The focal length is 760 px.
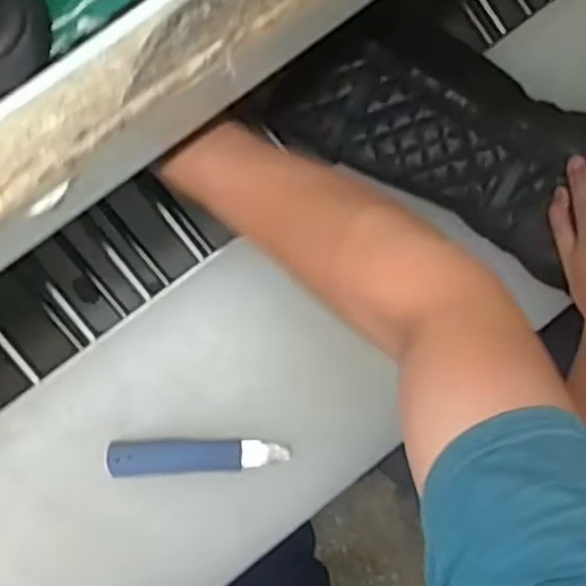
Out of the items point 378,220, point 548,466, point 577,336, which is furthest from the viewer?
point 577,336

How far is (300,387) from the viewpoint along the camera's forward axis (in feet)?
2.303

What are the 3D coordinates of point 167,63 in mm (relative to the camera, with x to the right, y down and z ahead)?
(-57, -107, 389)

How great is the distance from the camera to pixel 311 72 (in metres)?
0.685

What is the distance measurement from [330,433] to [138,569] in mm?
218

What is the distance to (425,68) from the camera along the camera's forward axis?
26.92 inches

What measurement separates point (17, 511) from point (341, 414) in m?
0.300

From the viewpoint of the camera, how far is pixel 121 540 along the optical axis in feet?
2.294

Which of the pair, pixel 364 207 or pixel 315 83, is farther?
pixel 315 83

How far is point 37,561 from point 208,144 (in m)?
0.416

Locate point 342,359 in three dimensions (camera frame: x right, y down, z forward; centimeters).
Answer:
(4.6, 6.2, 69.3)

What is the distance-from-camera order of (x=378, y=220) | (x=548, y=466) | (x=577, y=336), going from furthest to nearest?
1. (x=577, y=336)
2. (x=378, y=220)
3. (x=548, y=466)

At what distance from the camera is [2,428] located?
0.695m

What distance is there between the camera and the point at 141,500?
703mm

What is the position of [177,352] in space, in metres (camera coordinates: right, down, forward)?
(-0.104, 0.057, 0.709)

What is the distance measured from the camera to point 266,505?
699 millimetres

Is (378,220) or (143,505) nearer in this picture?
(378,220)

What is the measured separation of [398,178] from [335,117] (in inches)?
3.00

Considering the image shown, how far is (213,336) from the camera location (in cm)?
70.8

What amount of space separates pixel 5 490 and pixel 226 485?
0.192 meters

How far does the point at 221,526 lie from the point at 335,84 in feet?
1.354

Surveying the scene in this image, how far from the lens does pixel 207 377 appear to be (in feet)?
2.325
